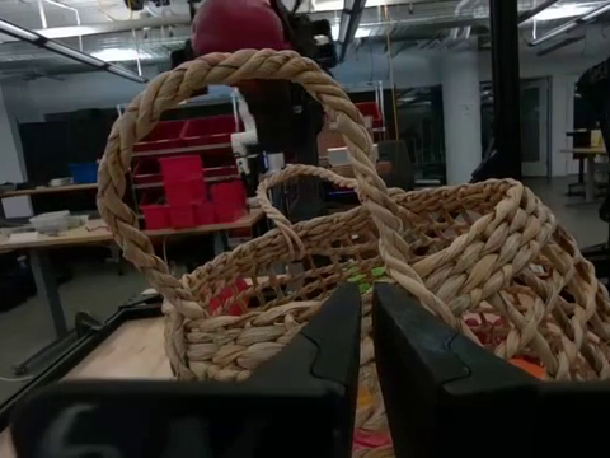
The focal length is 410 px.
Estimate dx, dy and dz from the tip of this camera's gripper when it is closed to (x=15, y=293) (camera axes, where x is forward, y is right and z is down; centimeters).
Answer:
(364.5, -253.4, 54.2)

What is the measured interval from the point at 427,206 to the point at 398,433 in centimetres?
22.0

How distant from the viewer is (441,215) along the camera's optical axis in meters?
0.284

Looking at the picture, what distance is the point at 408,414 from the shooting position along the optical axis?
0.075 metres

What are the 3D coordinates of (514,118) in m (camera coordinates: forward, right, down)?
(0.627, 0.331, -0.174)

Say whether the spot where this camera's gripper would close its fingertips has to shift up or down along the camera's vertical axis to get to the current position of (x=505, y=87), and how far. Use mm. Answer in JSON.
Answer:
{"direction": "up", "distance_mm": 245}

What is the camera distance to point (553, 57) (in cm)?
477.7

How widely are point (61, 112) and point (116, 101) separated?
646mm

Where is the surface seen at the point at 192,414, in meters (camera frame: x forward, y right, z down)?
(0.034, -0.009, 0.015)

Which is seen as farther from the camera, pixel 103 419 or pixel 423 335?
pixel 423 335

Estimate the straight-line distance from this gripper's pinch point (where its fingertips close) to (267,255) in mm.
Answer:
198

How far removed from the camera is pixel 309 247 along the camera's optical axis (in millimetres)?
313

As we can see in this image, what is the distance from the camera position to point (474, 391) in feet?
0.175

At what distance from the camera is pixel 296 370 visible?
6.0cm

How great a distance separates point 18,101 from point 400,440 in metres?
6.235

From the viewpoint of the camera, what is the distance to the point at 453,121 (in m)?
4.904

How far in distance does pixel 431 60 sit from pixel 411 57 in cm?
25.1

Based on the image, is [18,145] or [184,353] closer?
[184,353]

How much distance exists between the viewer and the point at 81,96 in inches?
199.64

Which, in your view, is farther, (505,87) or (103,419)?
(505,87)

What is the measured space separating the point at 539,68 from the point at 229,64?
5.822 m

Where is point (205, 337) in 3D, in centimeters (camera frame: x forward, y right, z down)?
(15.9, -3.8, 4.1)

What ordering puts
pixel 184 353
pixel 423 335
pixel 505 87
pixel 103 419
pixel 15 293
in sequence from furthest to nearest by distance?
pixel 15 293 > pixel 505 87 > pixel 184 353 > pixel 423 335 > pixel 103 419

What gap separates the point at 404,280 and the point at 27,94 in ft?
20.220

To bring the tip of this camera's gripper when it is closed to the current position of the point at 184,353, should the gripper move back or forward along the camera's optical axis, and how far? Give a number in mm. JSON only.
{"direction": "forward", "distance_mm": 52}

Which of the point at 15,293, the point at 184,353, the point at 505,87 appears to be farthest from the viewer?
the point at 15,293

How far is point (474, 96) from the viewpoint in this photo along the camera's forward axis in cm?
483.0
